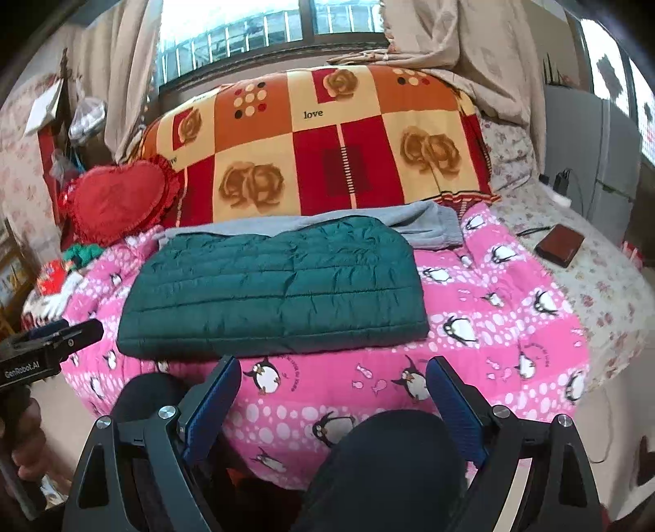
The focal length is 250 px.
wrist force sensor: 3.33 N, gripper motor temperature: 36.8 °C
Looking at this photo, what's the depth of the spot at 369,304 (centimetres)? approximately 28.0 centimeters
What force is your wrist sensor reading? 3.33 N
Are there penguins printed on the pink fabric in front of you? Yes, the pink fabric has penguins printed on it.
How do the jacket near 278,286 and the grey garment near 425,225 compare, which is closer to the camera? the jacket
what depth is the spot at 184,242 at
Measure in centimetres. approximately 43.4 centimeters
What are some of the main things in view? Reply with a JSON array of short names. ["bed", "patterned blanket", "pink sheet", "folded green item", "grey cloth", "heart-shaped cushion", "curtains", "window", "gripper jaws"]
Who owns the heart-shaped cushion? I can't tell from the photo.
